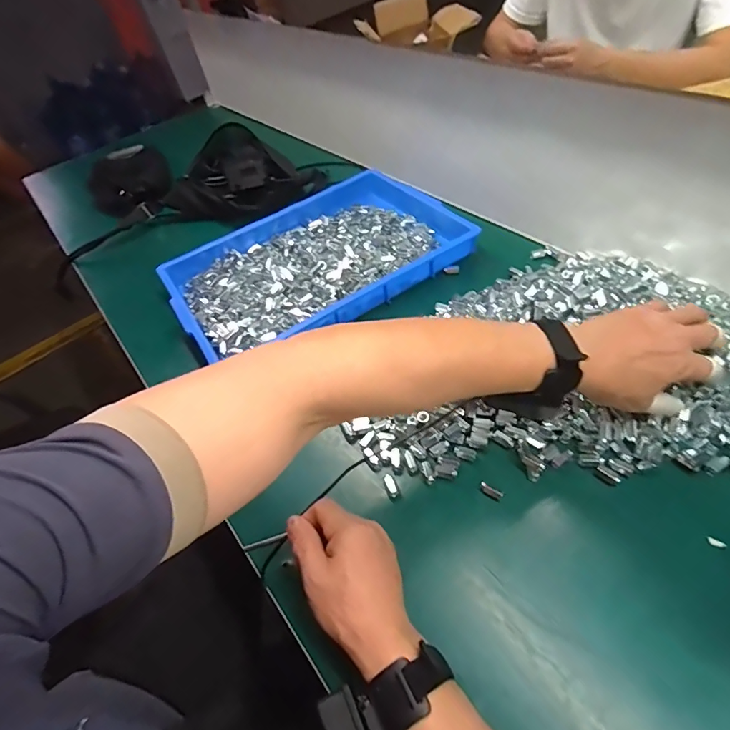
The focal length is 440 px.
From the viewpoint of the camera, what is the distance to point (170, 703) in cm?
47.0

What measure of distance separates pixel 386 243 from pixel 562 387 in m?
0.40

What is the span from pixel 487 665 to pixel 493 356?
24.1cm

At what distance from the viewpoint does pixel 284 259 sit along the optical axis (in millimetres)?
667

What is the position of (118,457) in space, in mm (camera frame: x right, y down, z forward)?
(-128, 48, 228)

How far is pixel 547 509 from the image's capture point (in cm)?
41.3

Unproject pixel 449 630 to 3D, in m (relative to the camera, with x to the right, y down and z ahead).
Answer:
(0.070, 0.220, 0.362)

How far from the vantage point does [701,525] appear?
38.3cm

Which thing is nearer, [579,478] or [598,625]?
[598,625]

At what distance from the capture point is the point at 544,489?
1.389 ft

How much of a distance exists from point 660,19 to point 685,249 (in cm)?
85.4

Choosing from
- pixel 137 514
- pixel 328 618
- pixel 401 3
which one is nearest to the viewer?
pixel 137 514

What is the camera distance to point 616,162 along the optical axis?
530mm

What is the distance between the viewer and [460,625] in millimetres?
364

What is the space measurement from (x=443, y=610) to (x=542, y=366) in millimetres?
223

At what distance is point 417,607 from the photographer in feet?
1.24

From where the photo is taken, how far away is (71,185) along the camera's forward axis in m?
1.03

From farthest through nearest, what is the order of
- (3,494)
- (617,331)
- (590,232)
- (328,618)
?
1. (590,232)
2. (617,331)
3. (328,618)
4. (3,494)

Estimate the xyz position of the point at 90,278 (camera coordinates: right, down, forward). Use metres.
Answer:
(-0.505, -0.160, 0.805)

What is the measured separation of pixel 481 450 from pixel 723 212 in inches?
14.79

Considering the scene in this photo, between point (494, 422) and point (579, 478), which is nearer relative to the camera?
point (579, 478)

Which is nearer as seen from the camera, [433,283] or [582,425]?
[582,425]

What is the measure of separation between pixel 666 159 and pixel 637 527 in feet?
1.33
